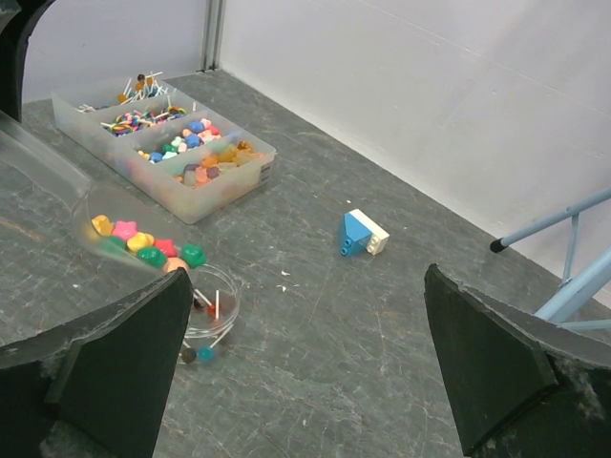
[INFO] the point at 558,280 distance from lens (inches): 25.3
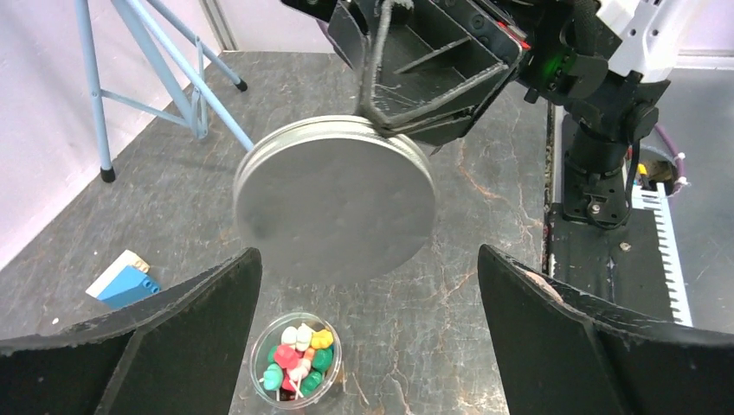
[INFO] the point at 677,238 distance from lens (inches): 16.3
